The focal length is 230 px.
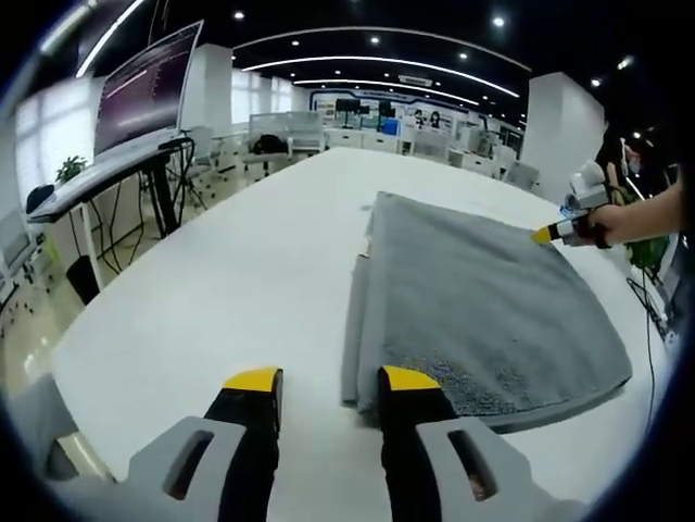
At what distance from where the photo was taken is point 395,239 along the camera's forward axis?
0.875 feet

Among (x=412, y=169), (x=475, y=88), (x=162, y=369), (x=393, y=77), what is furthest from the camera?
(x=393, y=77)

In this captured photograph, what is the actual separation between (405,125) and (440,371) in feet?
10.90

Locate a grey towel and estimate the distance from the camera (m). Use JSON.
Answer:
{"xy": [478, 305], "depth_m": 0.182}

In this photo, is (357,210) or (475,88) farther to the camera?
(475,88)

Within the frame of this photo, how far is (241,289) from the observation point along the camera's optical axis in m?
0.18

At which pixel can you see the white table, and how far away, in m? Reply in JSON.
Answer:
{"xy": [239, 283], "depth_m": 0.188}

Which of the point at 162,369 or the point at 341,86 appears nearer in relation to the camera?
the point at 162,369

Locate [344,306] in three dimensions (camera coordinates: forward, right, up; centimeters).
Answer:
(17.6, 0.3, -3.2)

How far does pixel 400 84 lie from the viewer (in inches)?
188.54

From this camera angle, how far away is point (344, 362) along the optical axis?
0.14 meters

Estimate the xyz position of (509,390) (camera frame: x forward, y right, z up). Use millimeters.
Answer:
(108, 117, -87)

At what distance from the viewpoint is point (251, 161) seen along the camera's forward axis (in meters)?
2.19

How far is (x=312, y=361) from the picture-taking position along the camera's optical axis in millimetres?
134

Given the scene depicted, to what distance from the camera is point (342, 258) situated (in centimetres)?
22.9

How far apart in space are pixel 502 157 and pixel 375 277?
3.48 meters

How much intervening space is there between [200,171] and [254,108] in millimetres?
3451

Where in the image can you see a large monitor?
(147,92)

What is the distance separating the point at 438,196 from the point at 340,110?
19.076ft

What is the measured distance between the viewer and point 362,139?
7.932 feet
